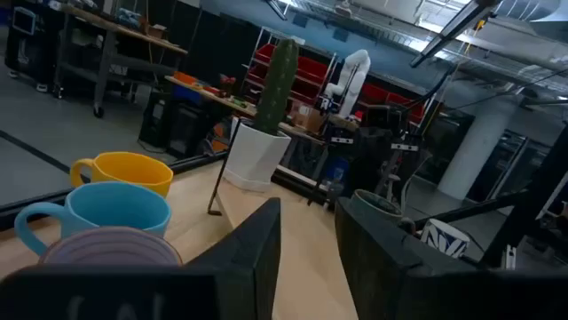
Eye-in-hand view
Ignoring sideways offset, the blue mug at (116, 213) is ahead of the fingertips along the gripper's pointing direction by 157mm.
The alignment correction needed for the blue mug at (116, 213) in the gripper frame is 182mm to the left and 92mm down.
